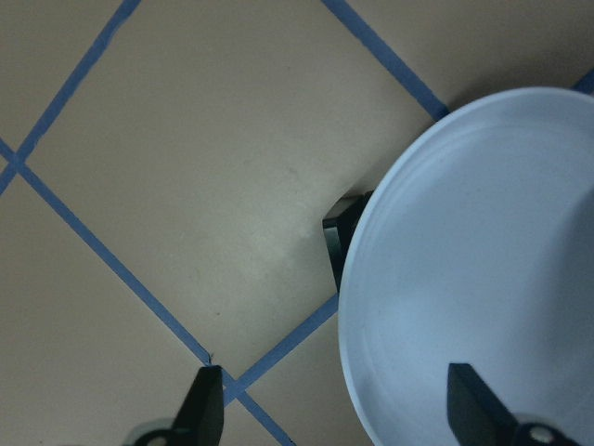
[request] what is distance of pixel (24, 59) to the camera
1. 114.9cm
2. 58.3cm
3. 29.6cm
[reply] 3.
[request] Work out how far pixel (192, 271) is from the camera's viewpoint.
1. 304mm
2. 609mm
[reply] 1.
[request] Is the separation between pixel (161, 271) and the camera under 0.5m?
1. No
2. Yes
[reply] 2.
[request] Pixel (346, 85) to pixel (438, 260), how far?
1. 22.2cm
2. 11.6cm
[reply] 2.
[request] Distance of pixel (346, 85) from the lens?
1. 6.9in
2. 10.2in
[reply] 2.
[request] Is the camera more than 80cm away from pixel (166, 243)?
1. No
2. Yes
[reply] 1.
